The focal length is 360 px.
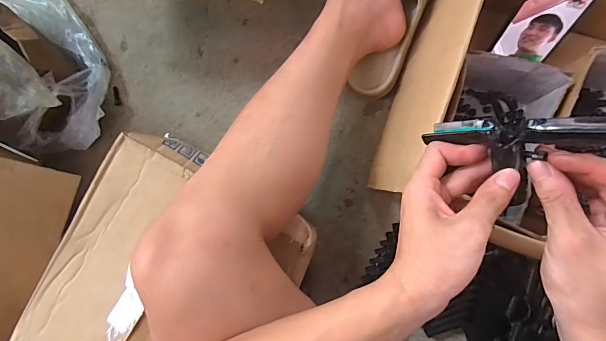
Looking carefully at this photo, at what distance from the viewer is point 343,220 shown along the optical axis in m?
0.54

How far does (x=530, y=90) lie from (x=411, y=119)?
0.17 meters

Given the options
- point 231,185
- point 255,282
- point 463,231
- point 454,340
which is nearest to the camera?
point 463,231

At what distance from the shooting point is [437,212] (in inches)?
11.41

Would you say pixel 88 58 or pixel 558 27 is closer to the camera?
pixel 558 27

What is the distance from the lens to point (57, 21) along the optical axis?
53.9 centimetres

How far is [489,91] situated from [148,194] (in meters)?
0.49

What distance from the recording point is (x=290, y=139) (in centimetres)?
37.8

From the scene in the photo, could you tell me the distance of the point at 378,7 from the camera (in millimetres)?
463

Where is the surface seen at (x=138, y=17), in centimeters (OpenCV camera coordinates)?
(-26.8, -24.8, 56.4)

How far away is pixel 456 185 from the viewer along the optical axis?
1.032 feet

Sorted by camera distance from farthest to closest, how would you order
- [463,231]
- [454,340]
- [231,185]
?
[454,340], [231,185], [463,231]

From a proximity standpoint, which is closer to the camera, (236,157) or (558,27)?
(236,157)

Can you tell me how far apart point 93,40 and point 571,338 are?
0.69 metres

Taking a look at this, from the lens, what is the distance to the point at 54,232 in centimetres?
53.0

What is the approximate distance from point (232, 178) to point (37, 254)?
38.3 centimetres

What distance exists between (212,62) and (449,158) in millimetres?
399

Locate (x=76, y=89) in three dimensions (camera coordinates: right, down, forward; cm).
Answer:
(-34.0, -12.2, 51.5)

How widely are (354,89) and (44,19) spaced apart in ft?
1.61

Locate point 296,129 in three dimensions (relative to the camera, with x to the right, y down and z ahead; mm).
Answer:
(-8, -45, 386)

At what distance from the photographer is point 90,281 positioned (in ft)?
1.42

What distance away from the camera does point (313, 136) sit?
0.40 metres

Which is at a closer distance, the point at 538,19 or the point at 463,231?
the point at 463,231
